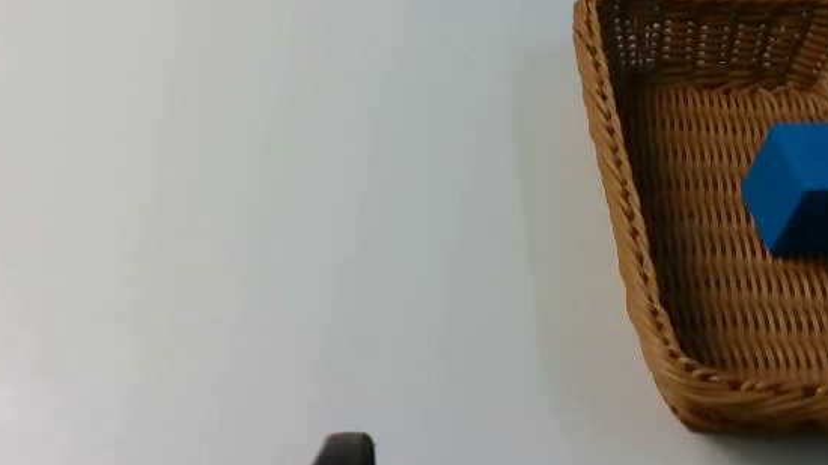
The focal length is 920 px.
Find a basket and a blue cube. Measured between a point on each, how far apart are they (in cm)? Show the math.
Basket: at (611, 155), depth ~ 47.9 cm
Blue cube: at (818, 187), depth ~ 46.8 cm
Offset across the image ~ 10.2 cm
Depth offset = 47.9 - 46.8 = 1.1 cm
Straight-line distance = sqrt(offset across the image**2 + depth offset**2) = sqrt(10.2**2 + 1.1**2) = 10.3 cm
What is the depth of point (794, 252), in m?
0.506
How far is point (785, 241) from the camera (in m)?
0.498
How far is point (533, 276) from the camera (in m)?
0.502
